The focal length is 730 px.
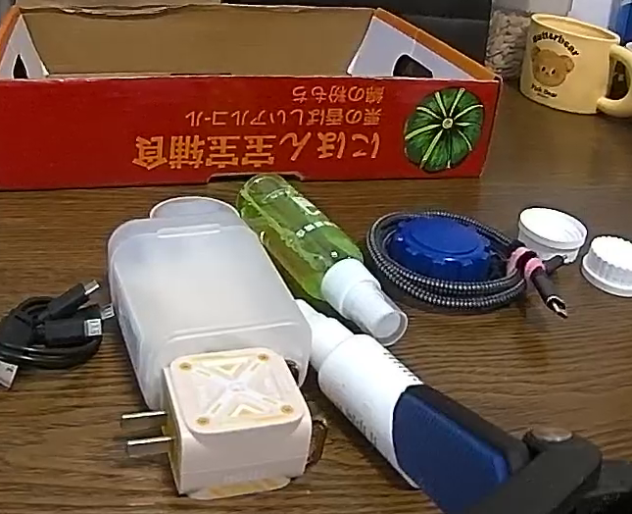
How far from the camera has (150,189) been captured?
43.0cm

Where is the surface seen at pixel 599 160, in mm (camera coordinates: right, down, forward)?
(238, -75, 572)

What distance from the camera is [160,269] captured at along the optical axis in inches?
11.14

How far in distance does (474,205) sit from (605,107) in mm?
299

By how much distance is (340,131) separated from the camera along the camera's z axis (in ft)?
1.47

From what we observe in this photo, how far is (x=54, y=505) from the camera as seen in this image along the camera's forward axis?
0.718 feet

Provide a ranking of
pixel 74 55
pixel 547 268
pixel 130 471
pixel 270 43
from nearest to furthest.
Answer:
pixel 130 471 < pixel 547 268 < pixel 74 55 < pixel 270 43

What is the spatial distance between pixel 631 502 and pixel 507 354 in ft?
0.78

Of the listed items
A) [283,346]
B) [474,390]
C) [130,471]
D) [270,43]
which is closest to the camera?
[130,471]

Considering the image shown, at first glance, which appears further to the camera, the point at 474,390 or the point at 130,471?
the point at 474,390

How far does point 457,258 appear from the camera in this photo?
364 millimetres

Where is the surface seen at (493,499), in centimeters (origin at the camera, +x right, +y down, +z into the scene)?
(2.3, 3.0, 8.6)

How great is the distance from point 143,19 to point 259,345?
0.43 m

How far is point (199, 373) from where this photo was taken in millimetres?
240

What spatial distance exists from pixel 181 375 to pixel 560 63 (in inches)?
21.89

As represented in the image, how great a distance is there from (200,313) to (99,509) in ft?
0.26

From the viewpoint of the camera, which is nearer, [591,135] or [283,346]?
[283,346]

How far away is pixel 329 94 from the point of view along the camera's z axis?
1.421ft

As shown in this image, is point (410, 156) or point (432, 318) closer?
point (432, 318)

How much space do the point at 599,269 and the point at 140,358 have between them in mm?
260

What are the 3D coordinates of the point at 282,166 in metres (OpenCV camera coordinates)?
(-0.020, -0.056, 0.452)

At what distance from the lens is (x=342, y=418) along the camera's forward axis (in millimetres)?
276

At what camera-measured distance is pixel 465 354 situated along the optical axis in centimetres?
32.2
